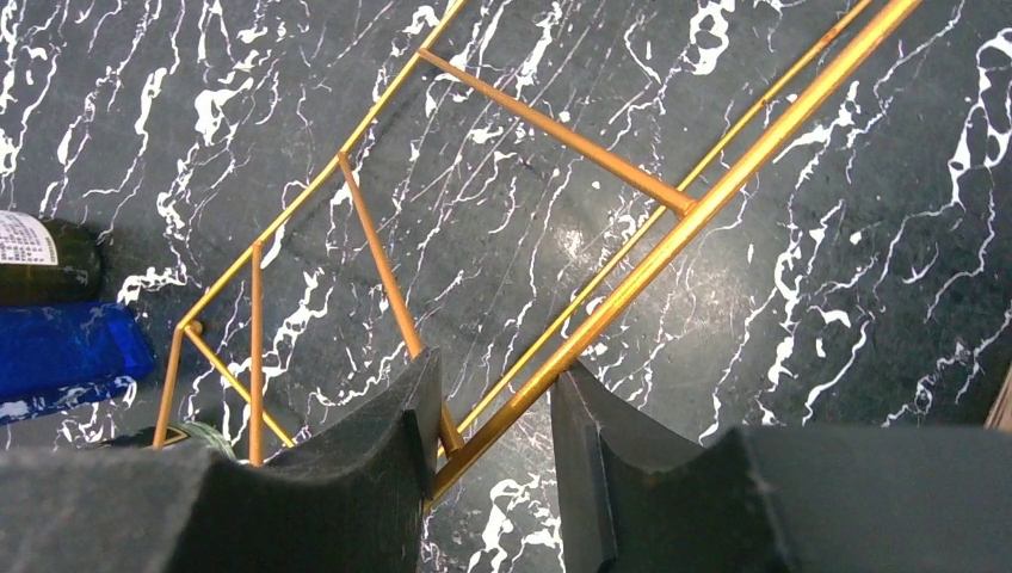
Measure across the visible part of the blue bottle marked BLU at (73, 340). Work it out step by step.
Physical size ≈ 7.1 cm
Edges: (71, 303), (77, 405)
Size in pixels = √((77 − 71)² + (405 − 303)²) = 102 px
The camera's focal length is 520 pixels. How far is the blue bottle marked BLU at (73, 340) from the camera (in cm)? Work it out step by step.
Distance = focal length × physical size ÷ size in pixels = 520 × 7.1 ÷ 102 = 36.2 cm
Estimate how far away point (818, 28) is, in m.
0.304
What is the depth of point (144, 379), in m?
0.392
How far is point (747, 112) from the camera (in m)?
0.311
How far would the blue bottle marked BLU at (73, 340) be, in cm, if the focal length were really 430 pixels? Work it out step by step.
Distance = focal length × physical size ÷ size in pixels = 430 × 7.1 ÷ 102 = 29.9 cm
